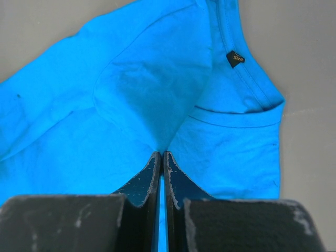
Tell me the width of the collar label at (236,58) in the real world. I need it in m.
0.014 m
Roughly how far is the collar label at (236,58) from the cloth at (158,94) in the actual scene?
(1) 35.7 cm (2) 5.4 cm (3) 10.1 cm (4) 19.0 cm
3
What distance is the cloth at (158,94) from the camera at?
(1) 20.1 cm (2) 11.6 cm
1
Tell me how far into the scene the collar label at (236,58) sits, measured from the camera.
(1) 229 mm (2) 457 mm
1
